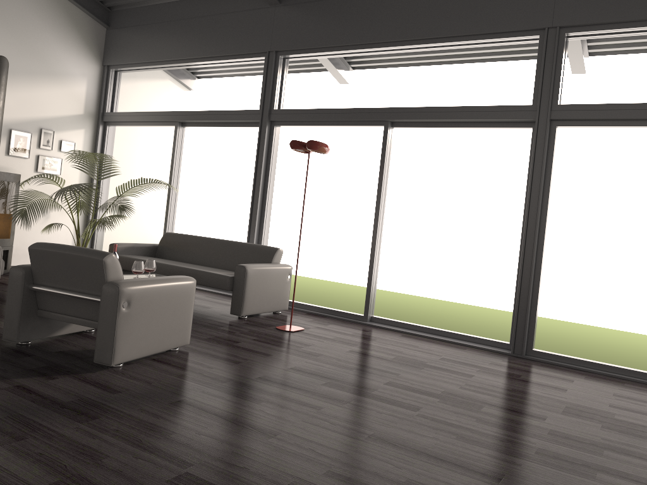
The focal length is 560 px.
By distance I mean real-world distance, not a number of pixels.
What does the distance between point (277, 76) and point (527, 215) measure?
11.3 feet

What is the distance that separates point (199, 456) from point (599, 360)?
4.42m

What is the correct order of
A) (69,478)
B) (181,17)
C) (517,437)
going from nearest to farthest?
(69,478)
(517,437)
(181,17)

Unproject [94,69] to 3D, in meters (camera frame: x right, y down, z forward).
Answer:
(-3.46, -2.29, 8.45)

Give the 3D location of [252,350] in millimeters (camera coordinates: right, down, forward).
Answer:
(-548, 1003, 4320)

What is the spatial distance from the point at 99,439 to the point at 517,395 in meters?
2.74

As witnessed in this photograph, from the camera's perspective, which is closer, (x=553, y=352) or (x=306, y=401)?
(x=306, y=401)

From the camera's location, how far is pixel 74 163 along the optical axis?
7.93m

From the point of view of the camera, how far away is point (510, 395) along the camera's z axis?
385cm

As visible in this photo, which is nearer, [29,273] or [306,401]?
[306,401]

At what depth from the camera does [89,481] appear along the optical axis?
2.06 meters

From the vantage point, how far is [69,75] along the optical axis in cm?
812

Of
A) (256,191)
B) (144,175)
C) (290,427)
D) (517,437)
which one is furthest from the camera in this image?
(144,175)

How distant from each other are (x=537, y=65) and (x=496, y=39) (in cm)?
51

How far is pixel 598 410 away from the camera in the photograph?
3701 millimetres

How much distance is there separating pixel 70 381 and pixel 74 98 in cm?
615

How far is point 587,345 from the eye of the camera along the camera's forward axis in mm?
6239

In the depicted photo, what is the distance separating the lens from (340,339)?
5.10 meters

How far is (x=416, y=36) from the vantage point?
5.88m

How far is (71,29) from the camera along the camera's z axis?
808cm

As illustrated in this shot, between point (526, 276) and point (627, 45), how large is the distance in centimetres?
328

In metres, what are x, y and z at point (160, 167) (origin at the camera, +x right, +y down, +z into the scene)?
(-2.83, -0.92, 9.71)

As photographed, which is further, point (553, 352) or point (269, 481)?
point (553, 352)
